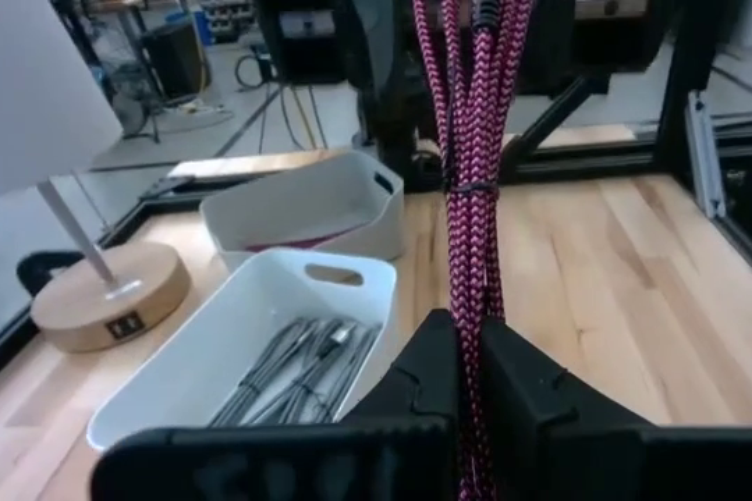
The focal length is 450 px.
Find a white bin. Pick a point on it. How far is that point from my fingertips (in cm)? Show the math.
Where the fingertips would meet: pixel (472, 333), depth ≈ 11.0 cm
White bin: pixel (325, 206), depth ≈ 56.7 cm
Ahead = object depth - fingertip depth = 56.7 - 11.0 = 45.7 cm
Right of the fingertips ≈ -14.2 cm
Down from the fingertips ≈ -7.9 cm
Distance = √(ahead² + right² + down²) = √(45.7² + (-14.2)² + (-7.9)²) = 48.5 cm
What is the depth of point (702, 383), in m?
0.337
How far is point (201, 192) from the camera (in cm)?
65.0
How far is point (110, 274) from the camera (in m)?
0.465
